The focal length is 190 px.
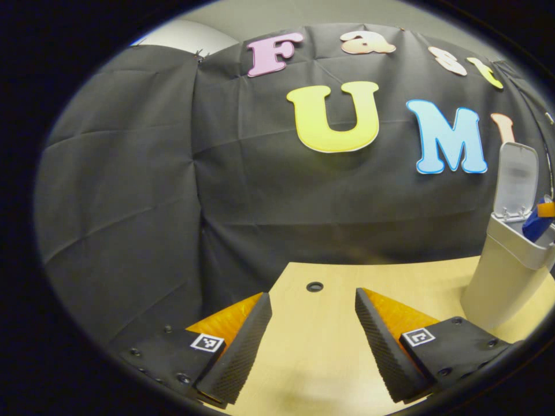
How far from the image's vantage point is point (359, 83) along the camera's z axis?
61.4 cm

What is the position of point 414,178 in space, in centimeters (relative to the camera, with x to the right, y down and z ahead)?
(59.2, -15.1, 63.8)

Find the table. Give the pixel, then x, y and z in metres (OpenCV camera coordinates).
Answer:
[315, 346], at (0.091, 0.466, 0.392)

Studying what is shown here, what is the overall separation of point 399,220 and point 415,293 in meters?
0.388

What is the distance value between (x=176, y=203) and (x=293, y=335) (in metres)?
0.989

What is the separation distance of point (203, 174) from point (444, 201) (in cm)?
135.3

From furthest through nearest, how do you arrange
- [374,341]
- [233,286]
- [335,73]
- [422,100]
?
[233,286] > [335,73] > [422,100] > [374,341]

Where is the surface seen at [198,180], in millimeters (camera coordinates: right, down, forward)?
(-534, -205, 1147)

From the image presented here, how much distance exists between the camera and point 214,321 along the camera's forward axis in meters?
0.099

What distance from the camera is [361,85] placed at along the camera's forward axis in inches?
24.17

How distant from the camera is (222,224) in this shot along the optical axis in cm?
115.6

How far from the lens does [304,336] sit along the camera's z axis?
0.444m

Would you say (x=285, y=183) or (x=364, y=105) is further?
(x=285, y=183)

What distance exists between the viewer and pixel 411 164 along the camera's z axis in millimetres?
630

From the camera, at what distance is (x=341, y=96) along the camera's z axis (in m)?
0.677

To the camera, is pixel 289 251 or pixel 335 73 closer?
pixel 335 73

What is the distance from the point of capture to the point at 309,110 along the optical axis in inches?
29.68

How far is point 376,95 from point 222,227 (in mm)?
1213
